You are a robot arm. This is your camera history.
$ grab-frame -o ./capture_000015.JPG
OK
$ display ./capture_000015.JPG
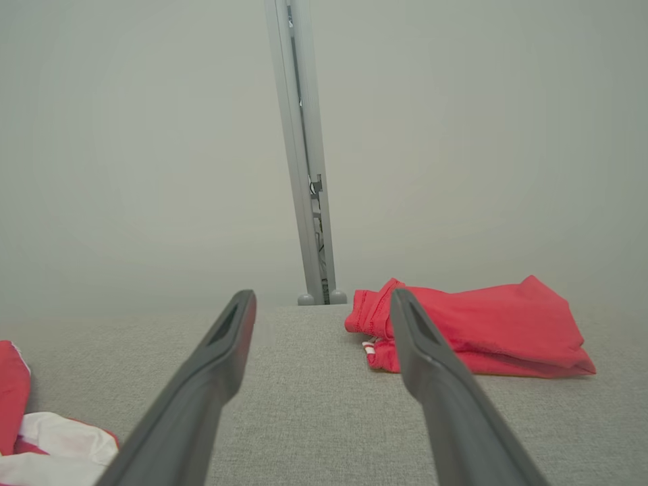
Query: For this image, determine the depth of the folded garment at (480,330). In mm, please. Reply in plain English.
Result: I'd estimate 300 mm.
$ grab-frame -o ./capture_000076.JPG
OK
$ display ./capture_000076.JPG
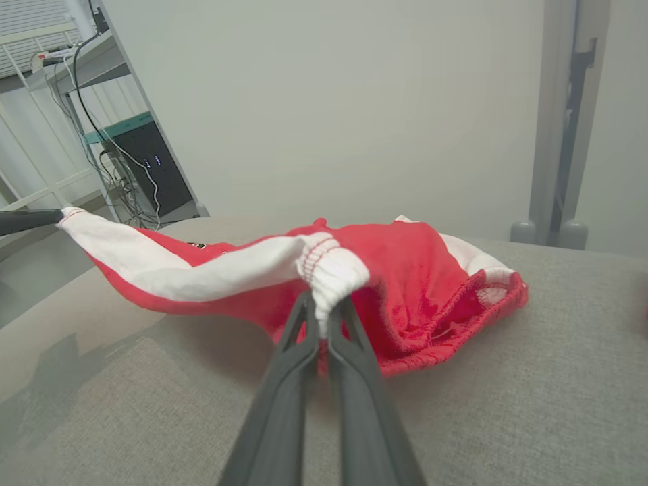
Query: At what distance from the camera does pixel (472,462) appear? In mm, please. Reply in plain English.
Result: I'd say 163 mm.
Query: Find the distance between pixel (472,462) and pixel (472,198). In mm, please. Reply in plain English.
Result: About 528 mm.
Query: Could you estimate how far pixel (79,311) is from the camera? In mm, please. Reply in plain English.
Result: Roughly 419 mm.
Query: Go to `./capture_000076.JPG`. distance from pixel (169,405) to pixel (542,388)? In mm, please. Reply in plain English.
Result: The distance is about 258 mm.
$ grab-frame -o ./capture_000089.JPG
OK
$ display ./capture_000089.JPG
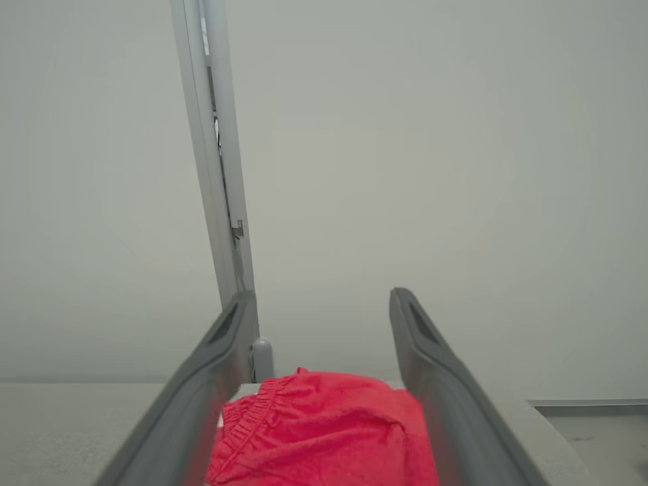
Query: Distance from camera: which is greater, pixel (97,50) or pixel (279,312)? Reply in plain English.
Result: Pixel (279,312), by depth.
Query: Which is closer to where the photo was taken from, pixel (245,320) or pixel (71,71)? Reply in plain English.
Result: Looks like pixel (245,320).
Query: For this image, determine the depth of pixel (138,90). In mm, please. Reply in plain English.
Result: I'd say 524 mm.
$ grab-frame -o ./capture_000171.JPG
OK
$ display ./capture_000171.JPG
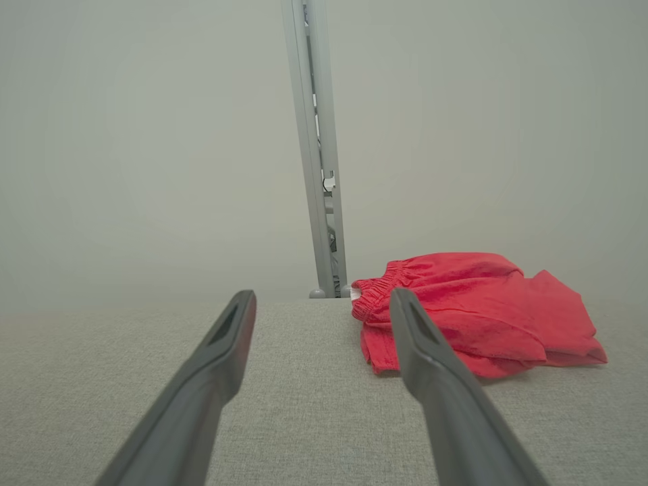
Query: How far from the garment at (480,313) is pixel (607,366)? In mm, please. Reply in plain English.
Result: Close to 131 mm.
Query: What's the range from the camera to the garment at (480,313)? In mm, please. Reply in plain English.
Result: It's roughly 279 mm from the lens.
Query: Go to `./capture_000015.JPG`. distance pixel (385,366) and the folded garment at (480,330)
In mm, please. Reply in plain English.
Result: Best guess: 93 mm.
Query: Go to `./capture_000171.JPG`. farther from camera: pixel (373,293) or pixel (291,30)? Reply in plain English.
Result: Pixel (291,30) lies farther out.
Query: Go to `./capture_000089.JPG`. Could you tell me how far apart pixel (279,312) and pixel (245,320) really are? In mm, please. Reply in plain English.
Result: I get 582 mm.
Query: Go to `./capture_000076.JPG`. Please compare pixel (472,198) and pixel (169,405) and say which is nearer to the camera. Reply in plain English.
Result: Pixel (169,405) is closer.
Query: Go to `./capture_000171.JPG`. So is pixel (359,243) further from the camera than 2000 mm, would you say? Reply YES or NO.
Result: NO
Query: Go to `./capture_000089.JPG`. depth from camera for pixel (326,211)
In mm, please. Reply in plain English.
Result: Somewhere near 585 mm.
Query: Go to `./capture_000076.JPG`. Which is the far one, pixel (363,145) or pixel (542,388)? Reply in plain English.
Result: Pixel (363,145) is further away.
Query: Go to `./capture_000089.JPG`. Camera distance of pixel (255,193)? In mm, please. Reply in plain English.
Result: Somewhere near 580 mm.
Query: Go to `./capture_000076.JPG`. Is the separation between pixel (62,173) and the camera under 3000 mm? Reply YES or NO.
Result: YES
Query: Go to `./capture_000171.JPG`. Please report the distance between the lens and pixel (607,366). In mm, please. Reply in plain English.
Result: Roughly 286 mm.
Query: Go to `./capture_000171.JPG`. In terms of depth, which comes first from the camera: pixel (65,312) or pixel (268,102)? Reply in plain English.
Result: That's pixel (65,312).
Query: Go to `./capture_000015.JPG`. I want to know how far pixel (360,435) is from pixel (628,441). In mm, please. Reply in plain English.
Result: I get 187 mm.
